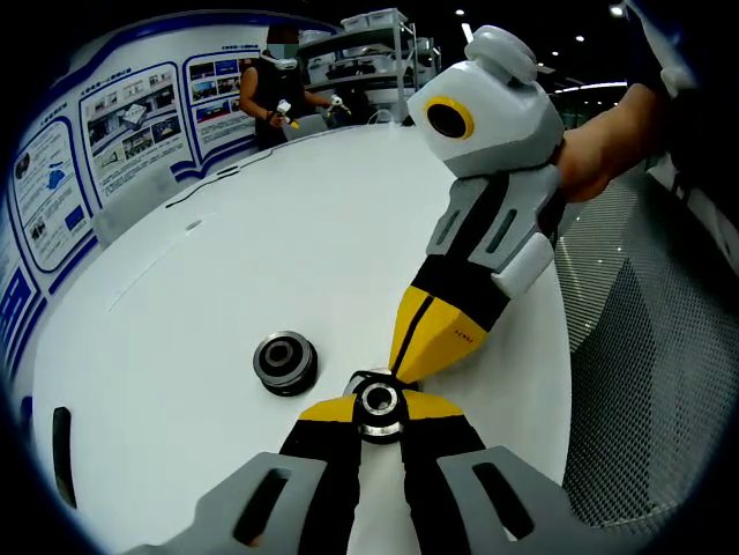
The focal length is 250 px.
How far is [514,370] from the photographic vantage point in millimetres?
143

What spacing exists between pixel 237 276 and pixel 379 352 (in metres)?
0.185

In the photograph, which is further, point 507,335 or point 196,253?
point 196,253

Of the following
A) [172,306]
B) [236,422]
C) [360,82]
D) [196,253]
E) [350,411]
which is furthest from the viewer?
[360,82]

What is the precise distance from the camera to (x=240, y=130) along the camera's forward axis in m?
1.835

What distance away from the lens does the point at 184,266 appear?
27.7 centimetres

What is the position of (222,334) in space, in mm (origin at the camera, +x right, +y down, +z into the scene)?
(-137, 46, 185)

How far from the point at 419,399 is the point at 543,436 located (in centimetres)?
9.9

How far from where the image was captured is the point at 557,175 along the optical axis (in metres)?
0.084

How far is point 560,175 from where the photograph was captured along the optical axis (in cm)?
8.4

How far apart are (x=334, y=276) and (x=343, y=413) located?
0.518ft

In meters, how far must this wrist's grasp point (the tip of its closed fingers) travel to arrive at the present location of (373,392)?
0.012

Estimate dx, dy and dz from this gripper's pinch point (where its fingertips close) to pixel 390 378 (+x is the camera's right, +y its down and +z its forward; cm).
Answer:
(0.6, -0.4, 1.7)

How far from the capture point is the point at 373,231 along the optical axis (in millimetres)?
289

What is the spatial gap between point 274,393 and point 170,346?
0.463 feet

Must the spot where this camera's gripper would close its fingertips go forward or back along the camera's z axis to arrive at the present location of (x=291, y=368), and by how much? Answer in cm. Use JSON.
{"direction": "forward", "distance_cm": 2.5}

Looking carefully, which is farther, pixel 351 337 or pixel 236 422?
pixel 351 337

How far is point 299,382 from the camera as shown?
13.9cm

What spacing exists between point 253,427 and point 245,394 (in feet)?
0.087

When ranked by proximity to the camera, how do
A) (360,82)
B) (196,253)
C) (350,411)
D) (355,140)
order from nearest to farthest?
(350,411), (196,253), (355,140), (360,82)

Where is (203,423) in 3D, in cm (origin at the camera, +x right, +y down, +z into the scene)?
(-12.4, 10.2, 12.2)

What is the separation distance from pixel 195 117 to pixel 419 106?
243.1 centimetres

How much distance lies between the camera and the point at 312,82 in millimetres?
1894

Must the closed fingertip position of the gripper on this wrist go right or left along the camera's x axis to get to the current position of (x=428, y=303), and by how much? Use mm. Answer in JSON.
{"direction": "right", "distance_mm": 24}

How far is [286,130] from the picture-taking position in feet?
3.948

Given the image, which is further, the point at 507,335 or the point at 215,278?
the point at 215,278

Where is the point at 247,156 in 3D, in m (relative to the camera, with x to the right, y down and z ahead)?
(-1.330, -1.320, 2.053)
